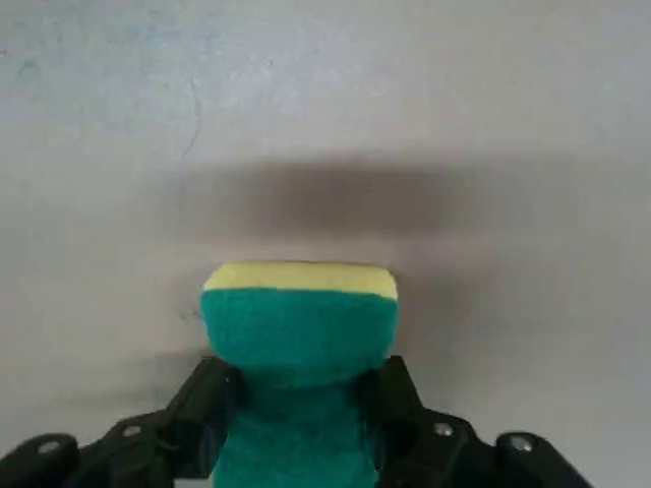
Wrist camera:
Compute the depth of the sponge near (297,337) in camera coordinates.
5.1 inches
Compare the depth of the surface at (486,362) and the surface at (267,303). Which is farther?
The surface at (486,362)
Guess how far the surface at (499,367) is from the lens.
6.4 inches
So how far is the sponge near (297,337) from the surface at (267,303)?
0.6 inches
